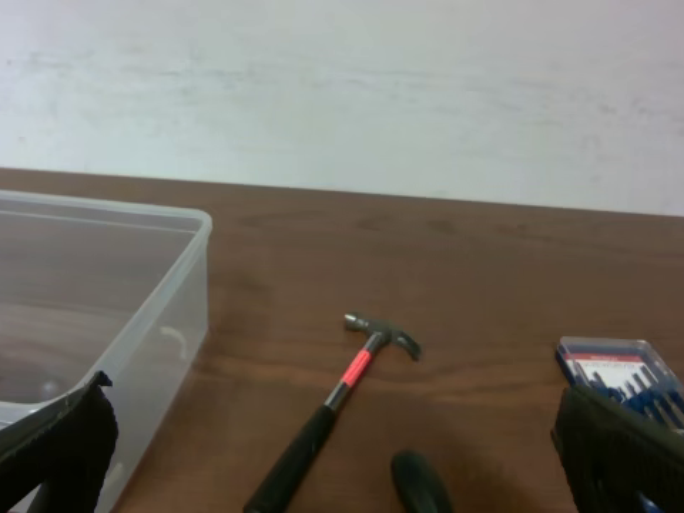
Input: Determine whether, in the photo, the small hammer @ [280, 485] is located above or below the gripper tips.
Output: below
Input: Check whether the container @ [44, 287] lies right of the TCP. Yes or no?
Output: no
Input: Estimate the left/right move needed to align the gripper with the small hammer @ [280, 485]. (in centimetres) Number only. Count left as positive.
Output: 2.9
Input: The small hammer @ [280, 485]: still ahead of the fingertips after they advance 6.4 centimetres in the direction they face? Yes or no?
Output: yes
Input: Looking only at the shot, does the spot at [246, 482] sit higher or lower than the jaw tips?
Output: lower
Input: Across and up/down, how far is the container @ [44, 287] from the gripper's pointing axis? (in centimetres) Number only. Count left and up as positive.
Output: 23.1, -10.6
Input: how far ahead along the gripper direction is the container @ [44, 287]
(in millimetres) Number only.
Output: 251
